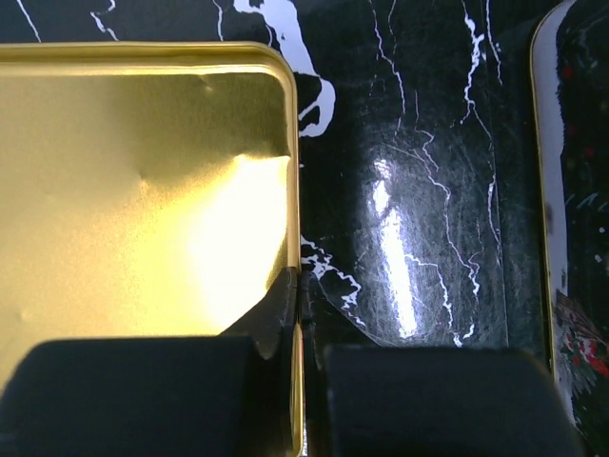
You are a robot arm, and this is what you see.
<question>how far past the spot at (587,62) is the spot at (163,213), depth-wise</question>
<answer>The additional distance from the camera to the spot at (163,213), beyond the spot at (587,62), is 0.046 meters.</answer>
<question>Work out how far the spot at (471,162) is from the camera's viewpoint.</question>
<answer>Seen from the camera, the spot at (471,162) lies at a depth of 0.137 meters.</answer>
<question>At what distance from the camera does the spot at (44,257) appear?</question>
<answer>From where the picture was taken, the spot at (44,257) is about 0.158 meters away.</answer>
